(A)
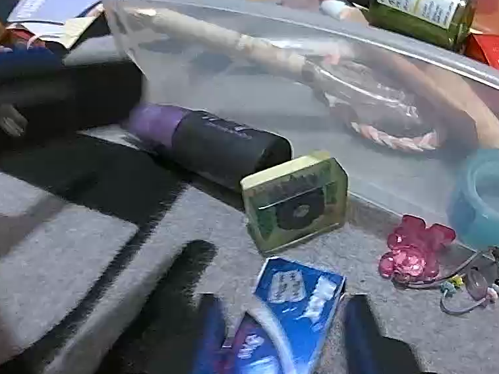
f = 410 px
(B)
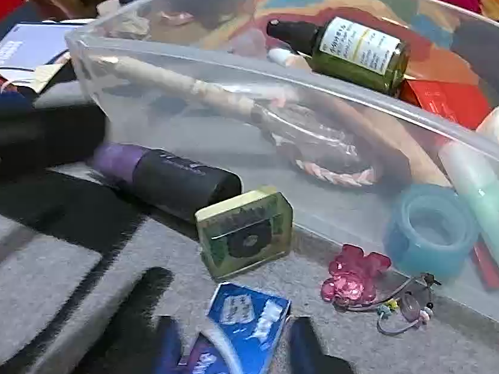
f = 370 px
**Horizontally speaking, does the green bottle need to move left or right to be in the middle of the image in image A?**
left

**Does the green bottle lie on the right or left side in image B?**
right

